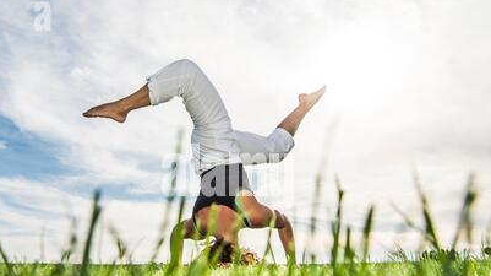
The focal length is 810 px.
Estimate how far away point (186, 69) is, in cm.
411.7
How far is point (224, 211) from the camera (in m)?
4.507
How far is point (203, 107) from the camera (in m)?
4.264
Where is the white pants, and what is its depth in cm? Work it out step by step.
Location: (213, 120)
Edges: (156, 72), (267, 162)
Span in the image = sqrt((267 - 156)^2 + (162 - 72)^2) = 143 px
True span: about 77.0 cm
Distance = focal length * true span / span in the image = 810 * 77.0 / 143 = 436.2 cm
